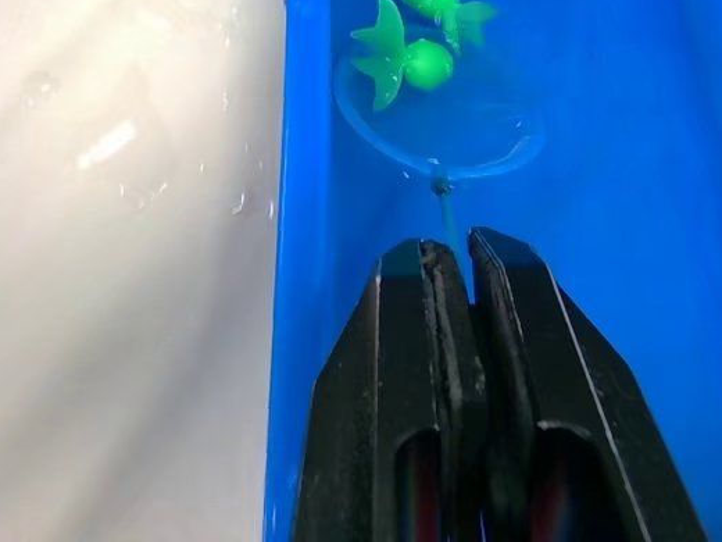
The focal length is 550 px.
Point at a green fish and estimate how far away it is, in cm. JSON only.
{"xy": [421, 63], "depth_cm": 18.0}
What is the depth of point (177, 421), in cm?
15.3
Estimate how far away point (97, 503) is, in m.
0.14
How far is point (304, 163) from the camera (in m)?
0.12
